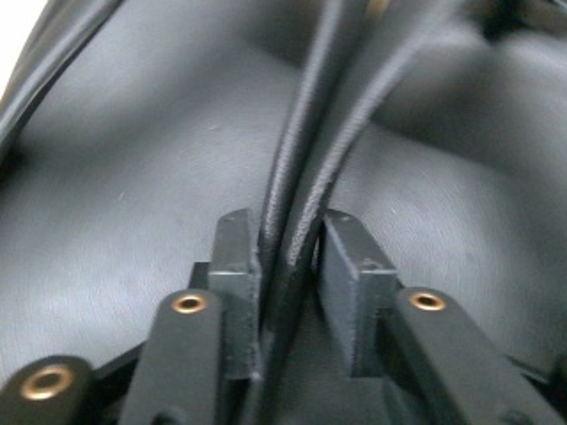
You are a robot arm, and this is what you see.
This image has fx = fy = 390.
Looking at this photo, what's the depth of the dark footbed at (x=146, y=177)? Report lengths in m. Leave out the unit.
0.143
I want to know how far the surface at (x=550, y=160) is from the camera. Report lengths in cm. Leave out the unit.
13.5
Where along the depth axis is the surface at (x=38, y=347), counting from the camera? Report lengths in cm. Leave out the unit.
11.9
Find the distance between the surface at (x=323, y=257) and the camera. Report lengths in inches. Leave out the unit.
4.0
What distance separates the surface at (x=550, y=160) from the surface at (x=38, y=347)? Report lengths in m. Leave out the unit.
0.181
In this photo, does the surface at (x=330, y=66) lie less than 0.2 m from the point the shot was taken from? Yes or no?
Yes.
